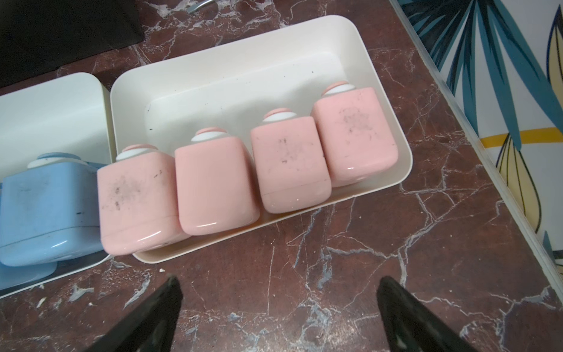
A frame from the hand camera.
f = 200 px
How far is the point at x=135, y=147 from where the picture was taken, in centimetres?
16.1
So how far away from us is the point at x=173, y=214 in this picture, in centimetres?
14.7
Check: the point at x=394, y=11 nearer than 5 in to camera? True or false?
False
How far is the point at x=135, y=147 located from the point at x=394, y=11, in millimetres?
355
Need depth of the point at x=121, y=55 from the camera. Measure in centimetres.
26.1
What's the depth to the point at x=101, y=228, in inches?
5.6
